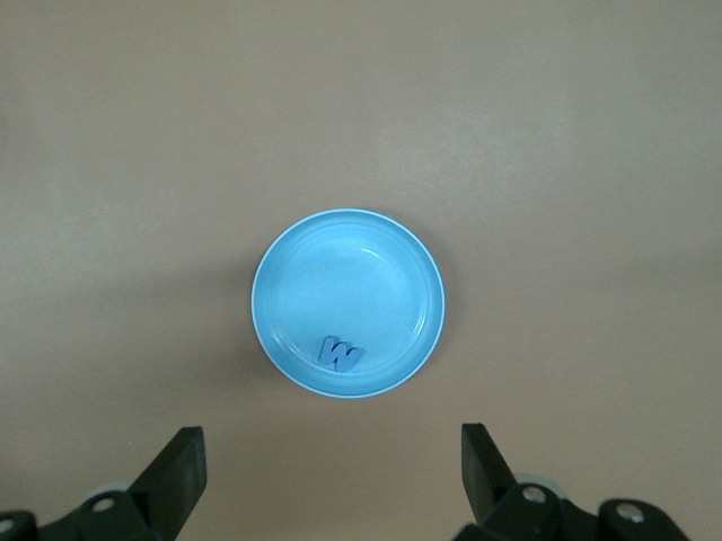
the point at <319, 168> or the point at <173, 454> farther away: The point at <319, 168>
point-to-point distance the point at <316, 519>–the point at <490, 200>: 414 millimeters
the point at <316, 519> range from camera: 509 millimeters
